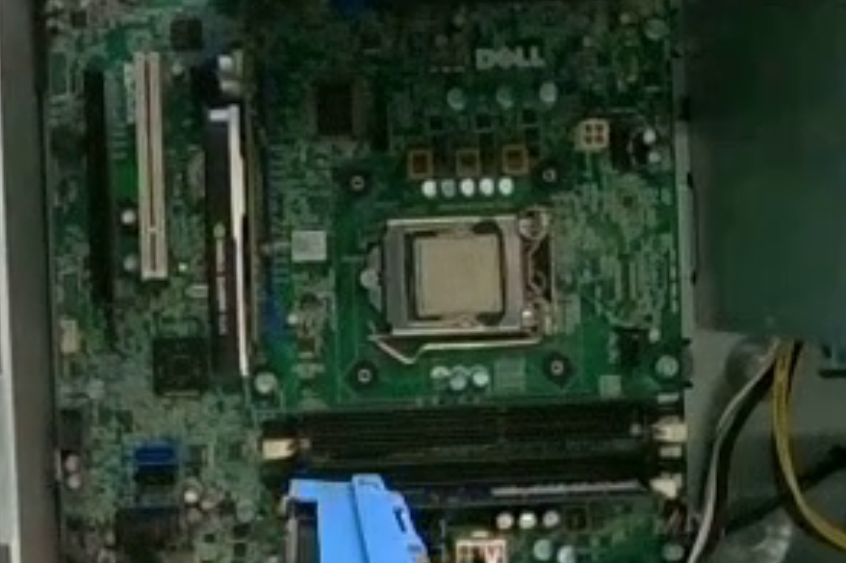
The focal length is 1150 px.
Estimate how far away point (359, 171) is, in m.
0.446
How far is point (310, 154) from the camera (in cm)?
44.6
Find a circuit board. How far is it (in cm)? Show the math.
Position in the image: (362, 243)
Edges: (57, 277), (677, 260)
Size in pixels = sqrt((677 - 57)^2 + (277 - 260)^2) = 620 px
Real size ≈ 24.2 cm
Distance from the camera = focal length * real size / size in pixels = 1150 * 24.2 / 620 = 44.9 cm
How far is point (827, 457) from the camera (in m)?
0.455
